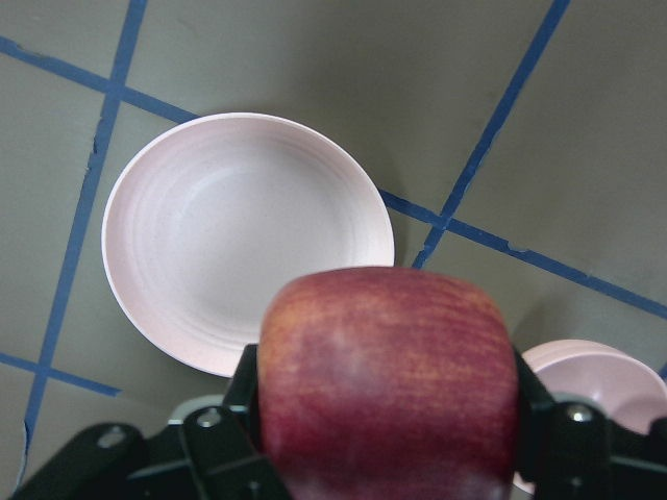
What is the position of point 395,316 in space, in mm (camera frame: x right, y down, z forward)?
(13, 17, 122)

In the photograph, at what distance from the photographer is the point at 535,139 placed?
33.6cm

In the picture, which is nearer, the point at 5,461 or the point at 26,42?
the point at 26,42

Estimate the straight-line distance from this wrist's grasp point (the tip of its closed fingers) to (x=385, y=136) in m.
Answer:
0.208

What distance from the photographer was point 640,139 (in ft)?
1.108

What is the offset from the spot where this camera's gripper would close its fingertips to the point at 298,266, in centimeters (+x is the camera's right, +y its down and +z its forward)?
(-4.3, -2.6, 20.0)

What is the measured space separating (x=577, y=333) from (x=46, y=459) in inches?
18.39

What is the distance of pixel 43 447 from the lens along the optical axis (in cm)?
42.1

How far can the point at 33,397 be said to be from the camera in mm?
402

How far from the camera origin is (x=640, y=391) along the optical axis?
0.370 meters

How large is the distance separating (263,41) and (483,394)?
266 millimetres

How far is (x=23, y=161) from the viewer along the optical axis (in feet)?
1.084

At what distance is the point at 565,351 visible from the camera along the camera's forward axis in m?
0.344

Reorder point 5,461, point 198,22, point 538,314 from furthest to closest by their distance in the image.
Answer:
point 5,461
point 538,314
point 198,22

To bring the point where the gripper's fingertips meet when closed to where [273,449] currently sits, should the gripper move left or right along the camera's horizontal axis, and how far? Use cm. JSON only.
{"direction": "left", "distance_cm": 2.8}

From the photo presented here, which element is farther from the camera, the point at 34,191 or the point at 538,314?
the point at 538,314

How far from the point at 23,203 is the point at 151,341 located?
0.131 meters

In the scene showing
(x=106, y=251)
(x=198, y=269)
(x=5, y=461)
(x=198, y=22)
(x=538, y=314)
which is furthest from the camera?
(x=5, y=461)

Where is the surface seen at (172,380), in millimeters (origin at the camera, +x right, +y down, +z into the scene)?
(-139, 109, 400)

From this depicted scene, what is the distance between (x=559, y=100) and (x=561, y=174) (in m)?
0.051

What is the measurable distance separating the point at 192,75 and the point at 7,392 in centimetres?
30.3

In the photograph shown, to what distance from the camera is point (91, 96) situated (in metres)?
0.316

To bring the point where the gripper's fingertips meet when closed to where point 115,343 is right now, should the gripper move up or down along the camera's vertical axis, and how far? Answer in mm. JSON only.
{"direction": "down", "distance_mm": 36}

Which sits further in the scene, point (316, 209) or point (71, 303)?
point (71, 303)

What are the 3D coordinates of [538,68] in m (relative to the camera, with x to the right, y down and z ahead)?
(0.128, -0.118, 0.319)

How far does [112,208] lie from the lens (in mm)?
316

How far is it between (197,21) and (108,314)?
8.81 inches
